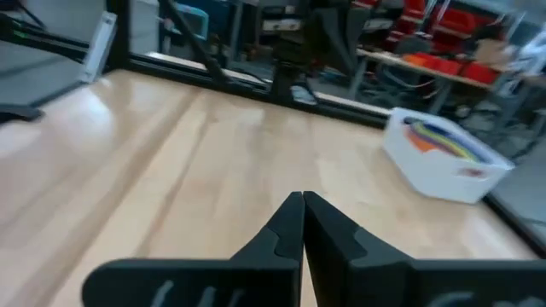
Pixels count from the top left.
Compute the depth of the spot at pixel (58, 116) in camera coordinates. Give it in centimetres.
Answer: ~37.7 centimetres
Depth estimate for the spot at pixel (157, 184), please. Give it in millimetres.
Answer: ~312 millimetres
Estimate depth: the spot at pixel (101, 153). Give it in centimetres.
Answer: ~33.4 centimetres
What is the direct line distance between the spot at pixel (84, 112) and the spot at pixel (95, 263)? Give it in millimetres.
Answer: ~275 millimetres
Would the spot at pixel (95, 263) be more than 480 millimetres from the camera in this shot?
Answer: nope
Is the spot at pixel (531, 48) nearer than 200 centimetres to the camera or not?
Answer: nope
